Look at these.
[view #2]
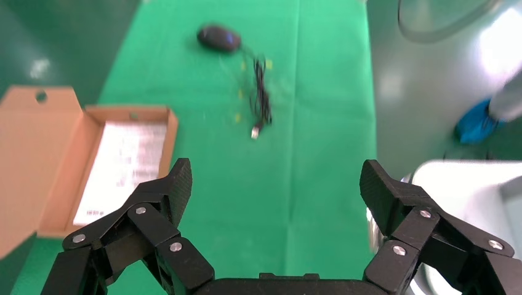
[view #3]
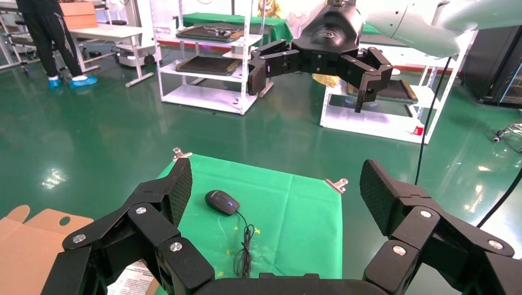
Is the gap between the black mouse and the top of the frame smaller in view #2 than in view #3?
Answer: yes
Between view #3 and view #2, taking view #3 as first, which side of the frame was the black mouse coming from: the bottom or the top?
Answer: the bottom
